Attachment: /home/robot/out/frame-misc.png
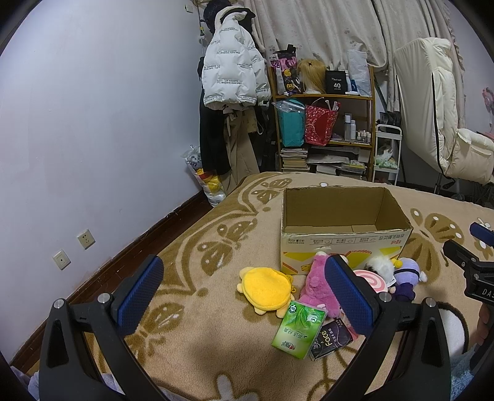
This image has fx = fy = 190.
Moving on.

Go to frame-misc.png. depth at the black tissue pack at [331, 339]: 196 millimetres
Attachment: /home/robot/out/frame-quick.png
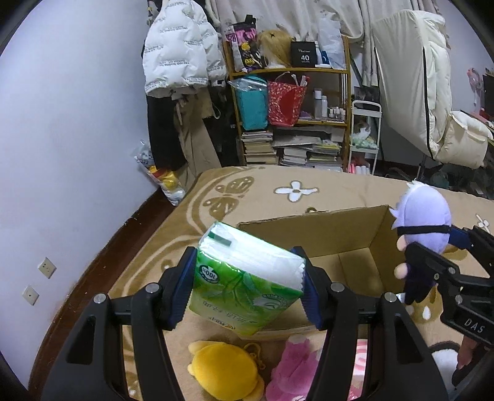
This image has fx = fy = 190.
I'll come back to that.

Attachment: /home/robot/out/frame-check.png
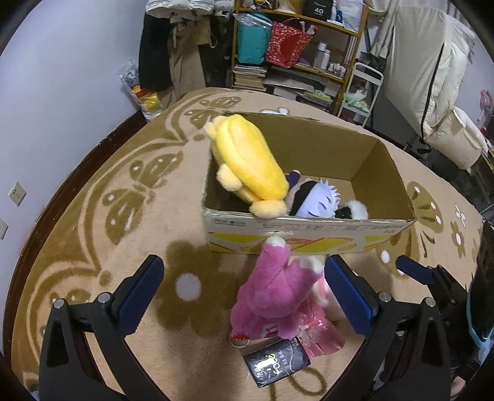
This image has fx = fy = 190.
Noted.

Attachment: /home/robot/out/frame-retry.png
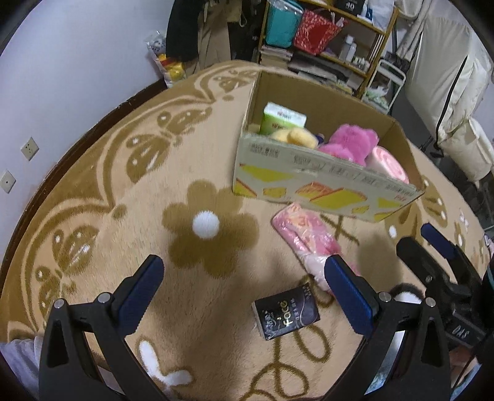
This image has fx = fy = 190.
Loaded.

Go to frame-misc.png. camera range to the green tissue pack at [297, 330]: 197 millimetres
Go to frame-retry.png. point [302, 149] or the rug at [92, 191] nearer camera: point [302, 149]
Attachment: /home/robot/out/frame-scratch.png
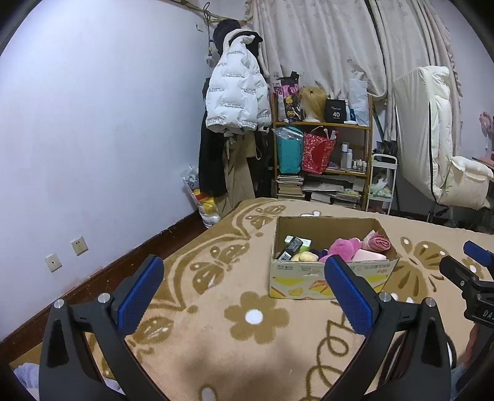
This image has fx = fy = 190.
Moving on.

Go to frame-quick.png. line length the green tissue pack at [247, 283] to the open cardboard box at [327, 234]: 217 millimetres
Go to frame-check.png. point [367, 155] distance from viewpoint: 259 millimetres
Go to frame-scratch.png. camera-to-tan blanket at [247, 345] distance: 245 millimetres
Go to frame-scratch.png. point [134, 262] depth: 1057 millimetres
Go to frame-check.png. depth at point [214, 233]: 179 millimetres
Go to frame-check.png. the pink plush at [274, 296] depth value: 136 millimetres
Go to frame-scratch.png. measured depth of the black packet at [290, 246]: 328 millimetres
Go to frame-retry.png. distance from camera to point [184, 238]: 209 millimetres
